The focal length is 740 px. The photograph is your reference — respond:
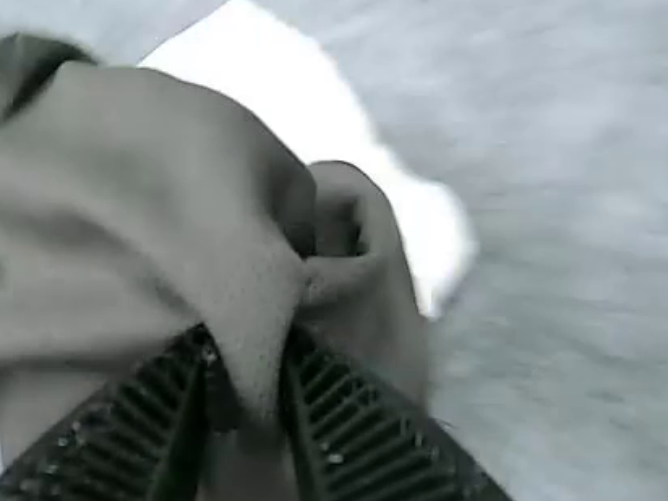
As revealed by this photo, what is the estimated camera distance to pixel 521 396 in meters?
0.279

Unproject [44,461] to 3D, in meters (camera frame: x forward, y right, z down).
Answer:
(0.090, -0.036, 0.026)

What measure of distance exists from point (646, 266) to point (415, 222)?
0.277 feet

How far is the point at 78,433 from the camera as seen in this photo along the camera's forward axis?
9.5cm

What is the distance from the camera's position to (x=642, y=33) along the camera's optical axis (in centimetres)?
29.1

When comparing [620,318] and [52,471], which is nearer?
[52,471]

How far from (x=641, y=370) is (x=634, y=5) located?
13.9 cm

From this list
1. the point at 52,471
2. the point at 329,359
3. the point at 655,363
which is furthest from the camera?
the point at 655,363

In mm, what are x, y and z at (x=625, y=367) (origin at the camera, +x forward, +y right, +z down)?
(278, 104, 42)

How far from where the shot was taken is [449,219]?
0.284 meters

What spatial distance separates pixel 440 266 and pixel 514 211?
36mm

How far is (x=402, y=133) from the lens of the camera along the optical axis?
0.294 meters

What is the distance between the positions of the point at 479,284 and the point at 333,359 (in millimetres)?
176

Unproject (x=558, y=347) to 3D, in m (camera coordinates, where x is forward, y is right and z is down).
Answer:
(0.280, 0.082, 0.035)

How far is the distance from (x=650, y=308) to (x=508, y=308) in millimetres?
50

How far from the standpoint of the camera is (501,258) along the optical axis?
0.933ft

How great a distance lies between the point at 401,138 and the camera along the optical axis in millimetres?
293

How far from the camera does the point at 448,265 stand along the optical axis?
0.283 meters

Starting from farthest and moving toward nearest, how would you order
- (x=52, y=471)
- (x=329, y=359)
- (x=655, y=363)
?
(x=655, y=363), (x=329, y=359), (x=52, y=471)

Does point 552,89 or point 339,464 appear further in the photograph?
point 552,89

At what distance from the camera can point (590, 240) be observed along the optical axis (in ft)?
0.929

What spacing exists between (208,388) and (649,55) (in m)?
0.241

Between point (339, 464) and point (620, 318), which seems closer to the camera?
point (339, 464)
